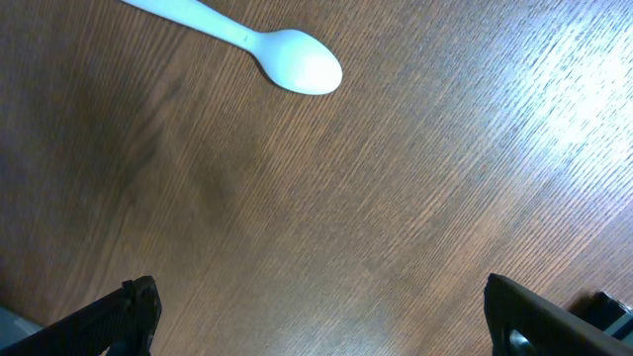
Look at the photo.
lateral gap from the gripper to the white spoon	left 10 mm
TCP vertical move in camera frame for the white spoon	up
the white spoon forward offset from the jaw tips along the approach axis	128 mm
